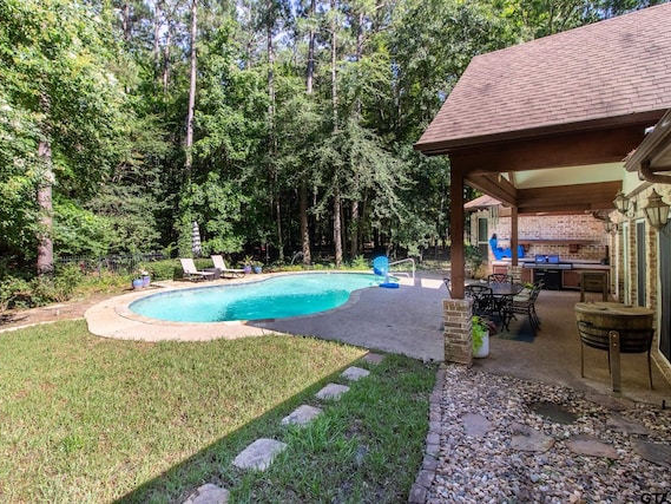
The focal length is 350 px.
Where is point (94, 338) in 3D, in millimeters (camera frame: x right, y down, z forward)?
(-4026, 1439, 5744)

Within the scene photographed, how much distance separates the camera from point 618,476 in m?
2.50

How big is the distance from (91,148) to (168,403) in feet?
27.8

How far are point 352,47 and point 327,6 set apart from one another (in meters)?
2.26

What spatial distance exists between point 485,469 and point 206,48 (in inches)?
799

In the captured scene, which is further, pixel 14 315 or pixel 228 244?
pixel 228 244

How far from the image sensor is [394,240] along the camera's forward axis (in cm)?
1752

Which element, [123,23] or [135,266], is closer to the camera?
[135,266]

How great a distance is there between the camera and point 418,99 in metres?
19.0

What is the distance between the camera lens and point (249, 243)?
61.6 ft

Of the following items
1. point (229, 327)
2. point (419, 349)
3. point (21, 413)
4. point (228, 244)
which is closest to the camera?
point (21, 413)

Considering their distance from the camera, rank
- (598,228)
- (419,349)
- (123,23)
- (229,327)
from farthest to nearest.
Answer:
(123,23) > (598,228) > (229,327) > (419,349)

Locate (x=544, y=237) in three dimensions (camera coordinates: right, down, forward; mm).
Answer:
(6877, -465, 11992)

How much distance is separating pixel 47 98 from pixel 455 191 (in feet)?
27.8

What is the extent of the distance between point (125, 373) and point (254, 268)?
452 inches

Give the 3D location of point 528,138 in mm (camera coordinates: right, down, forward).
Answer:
(2159, -1269, 4058)

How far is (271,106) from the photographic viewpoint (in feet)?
57.8

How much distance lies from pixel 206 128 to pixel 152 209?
4567 millimetres

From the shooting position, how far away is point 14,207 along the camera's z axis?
6.56m

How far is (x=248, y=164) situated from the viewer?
17200mm

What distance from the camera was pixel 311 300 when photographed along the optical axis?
11.3m

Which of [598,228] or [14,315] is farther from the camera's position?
[598,228]

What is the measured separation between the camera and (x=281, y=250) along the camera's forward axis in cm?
1806
